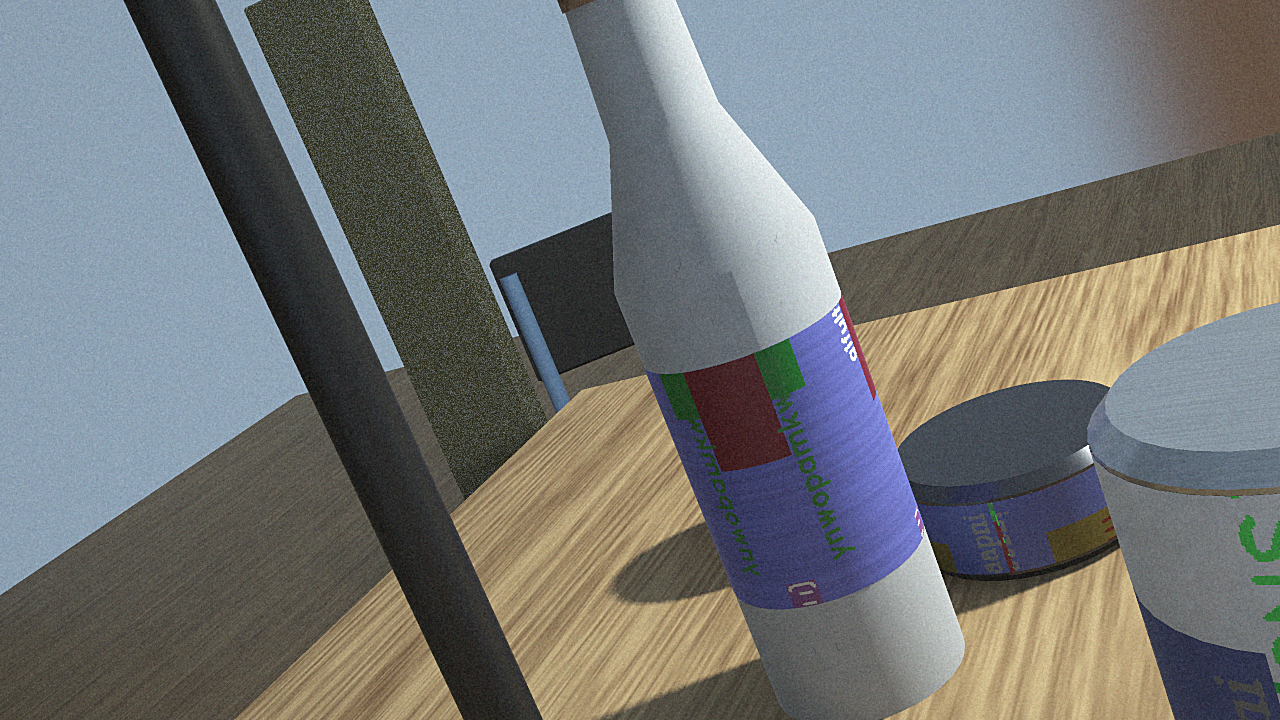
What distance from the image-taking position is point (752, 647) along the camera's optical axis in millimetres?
449

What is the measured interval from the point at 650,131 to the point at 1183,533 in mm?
193

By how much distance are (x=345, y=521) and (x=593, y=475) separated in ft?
11.741

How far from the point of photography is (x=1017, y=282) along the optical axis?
12.557ft

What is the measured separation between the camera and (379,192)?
3.263 metres

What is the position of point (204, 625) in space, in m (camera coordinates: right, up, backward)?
(-1.204, -0.734, -3.690)

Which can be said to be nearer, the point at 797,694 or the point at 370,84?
the point at 797,694

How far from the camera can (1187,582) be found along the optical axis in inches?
7.96

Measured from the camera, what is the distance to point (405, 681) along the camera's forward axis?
529 millimetres

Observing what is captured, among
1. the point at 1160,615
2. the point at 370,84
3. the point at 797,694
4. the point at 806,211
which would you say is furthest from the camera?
the point at 370,84

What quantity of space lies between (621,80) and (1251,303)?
344mm

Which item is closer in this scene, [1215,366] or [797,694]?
[1215,366]

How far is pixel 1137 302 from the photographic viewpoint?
617 millimetres

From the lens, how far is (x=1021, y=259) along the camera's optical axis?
4.023 meters

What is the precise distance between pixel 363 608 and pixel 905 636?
322 millimetres

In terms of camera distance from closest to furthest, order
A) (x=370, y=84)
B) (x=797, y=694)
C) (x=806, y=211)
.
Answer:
(x=806, y=211)
(x=797, y=694)
(x=370, y=84)

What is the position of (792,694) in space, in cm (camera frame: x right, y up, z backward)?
(4.5, -9.8, -39.2)

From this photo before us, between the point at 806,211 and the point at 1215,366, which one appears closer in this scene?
the point at 1215,366

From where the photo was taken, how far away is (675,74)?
0.350m

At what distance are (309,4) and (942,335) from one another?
274.9cm

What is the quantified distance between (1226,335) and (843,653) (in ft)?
0.579

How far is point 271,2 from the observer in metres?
3.171

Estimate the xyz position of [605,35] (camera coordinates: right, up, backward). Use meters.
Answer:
(-0.009, 0.084, -0.347)
